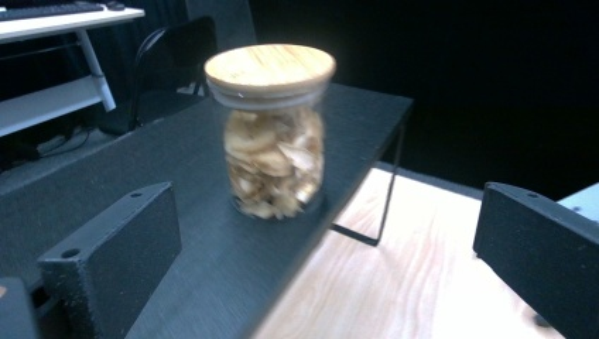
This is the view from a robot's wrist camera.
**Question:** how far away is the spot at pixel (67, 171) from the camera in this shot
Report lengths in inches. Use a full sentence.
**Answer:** The spot at pixel (67, 171) is at a depth of 9.9 in.

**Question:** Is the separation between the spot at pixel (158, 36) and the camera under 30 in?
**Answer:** Nope

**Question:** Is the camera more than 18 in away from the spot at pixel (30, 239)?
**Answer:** Nope

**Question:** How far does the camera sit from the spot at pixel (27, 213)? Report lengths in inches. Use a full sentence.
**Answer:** The distance between the lens and the spot at pixel (27, 213) is 8.4 in.

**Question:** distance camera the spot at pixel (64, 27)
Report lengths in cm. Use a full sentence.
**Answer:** The z-distance from the camera to the spot at pixel (64, 27) is 132.7 cm.

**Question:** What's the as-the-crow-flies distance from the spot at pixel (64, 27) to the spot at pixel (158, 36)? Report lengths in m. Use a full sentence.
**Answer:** The Euclidean distance from the spot at pixel (64, 27) to the spot at pixel (158, 36) measures 0.698 m.

